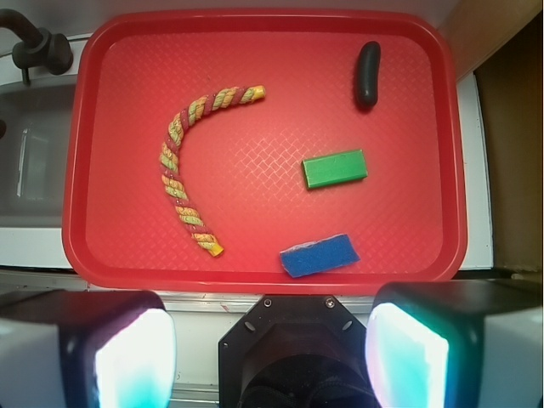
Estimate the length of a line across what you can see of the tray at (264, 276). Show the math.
True span ≈ 39.3 cm
Edge pixels: (70, 149), (459, 154)
Span in the image = √((459 - 70)² + (154 - 149)²) = 389 px
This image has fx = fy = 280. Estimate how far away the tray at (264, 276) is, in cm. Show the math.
Depth = focal length · true span / span in the image = 280 · 39.3 / 389 = 28.3 cm
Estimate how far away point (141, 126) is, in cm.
29.2
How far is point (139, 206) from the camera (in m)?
0.284
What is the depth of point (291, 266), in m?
0.257
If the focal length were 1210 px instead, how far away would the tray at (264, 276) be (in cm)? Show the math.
Depth = focal length · true span / span in the image = 1210 · 39.3 / 389 = 122.2 cm
